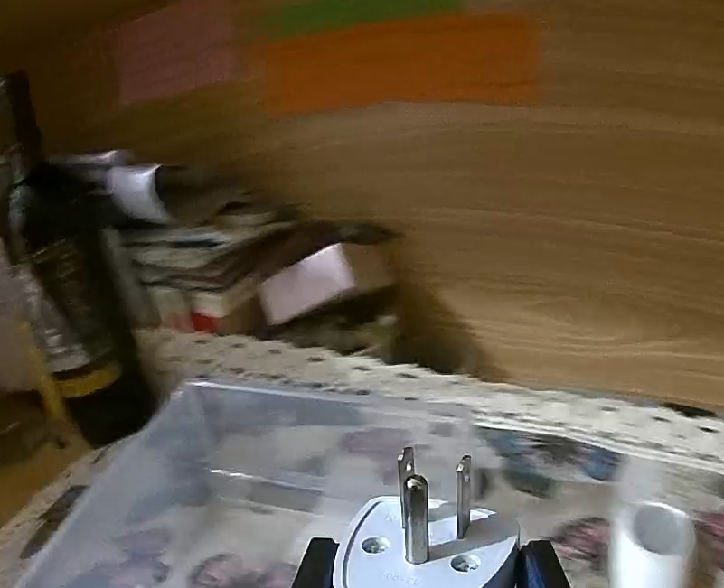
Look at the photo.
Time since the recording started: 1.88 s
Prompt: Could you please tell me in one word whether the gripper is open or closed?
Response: Closed

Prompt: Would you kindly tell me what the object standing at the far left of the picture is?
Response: It is a dark bottle with a yellow band near its base.

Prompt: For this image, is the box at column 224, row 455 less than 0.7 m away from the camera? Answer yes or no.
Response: Yes

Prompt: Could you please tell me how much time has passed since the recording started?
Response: 1.88 s have passed since the recording started.

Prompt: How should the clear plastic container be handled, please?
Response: Hold gently by its rim.

